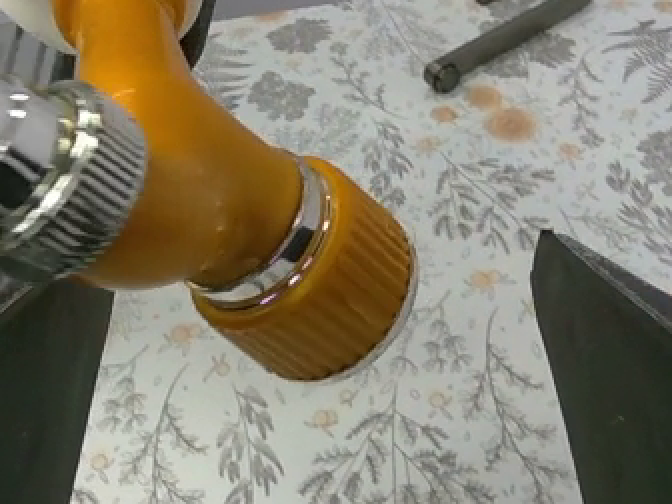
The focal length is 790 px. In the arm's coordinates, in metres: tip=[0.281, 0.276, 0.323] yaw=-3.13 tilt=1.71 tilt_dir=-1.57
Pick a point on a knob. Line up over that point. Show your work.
Knob: at (309, 273)
Where the gripper would land: (321, 255)
Gap right in the picture ≈ -0.001 m
Gap up in the picture ≈ -0.016 m
Picture right, in the arm's axes = (cos(yaw), sin(yaw)) = (cos(-3.13), sin(-3.13)) = (-1.000, -0.012)
Picture up, in the arm's axes = (-sin(yaw), cos(yaw)) = (0.012, -1.000)
Move = gap right × picture right + gap up × picture up = -0.001 × (-1.000, -0.012) + (-0.016) × (0.012, -1.000) = (0.001, 0.016) m
Target = tip + move = (0.281, 0.276) + (0.001, 0.016) = (0.282, 0.292) m
Distance to move = √(0.001² + 0.016²) = 0.016 m
Already lined up (within 0.02 m)? 0.016 < 0.02, so yes
